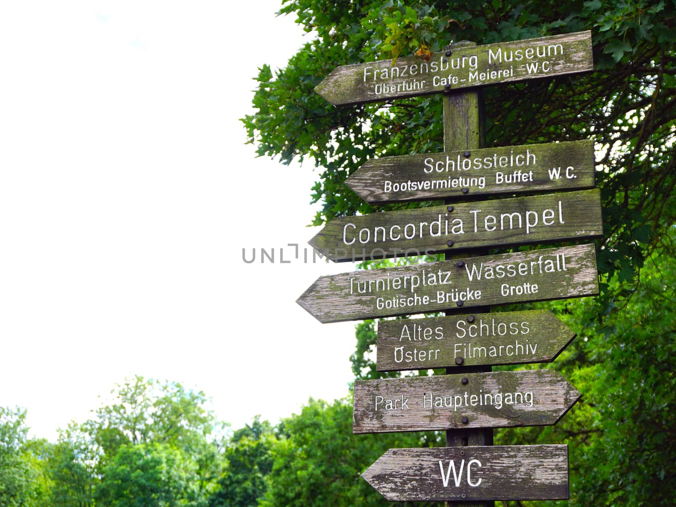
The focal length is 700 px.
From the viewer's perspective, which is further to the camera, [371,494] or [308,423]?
[308,423]

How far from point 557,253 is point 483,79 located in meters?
1.31

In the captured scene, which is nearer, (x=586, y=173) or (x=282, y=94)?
(x=586, y=173)

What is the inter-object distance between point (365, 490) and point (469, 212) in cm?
1684

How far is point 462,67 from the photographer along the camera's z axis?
474cm

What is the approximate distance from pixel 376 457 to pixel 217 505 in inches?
859

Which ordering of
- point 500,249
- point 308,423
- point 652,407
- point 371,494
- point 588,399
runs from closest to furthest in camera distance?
point 500,249
point 652,407
point 588,399
point 371,494
point 308,423

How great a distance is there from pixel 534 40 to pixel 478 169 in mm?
972

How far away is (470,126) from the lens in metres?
4.69

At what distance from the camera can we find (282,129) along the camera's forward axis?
280 inches

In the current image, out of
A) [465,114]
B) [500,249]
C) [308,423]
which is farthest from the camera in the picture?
[308,423]

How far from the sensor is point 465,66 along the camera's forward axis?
4.73 metres

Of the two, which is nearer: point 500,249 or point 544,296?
point 544,296

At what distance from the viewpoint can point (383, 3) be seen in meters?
5.88

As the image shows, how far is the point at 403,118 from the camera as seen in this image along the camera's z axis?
7.25 metres

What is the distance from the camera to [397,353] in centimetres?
432

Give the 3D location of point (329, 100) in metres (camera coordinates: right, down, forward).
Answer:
(-0.06, -1.12, 5.10)

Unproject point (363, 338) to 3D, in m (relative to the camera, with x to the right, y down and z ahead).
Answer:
(0.85, 2.89, 23.78)

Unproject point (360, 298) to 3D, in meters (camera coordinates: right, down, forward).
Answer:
(0.14, 0.29, 4.49)

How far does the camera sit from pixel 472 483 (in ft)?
13.1

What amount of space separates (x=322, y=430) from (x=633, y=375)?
551 inches

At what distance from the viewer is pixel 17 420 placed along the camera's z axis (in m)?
39.1

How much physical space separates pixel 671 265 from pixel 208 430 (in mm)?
41999
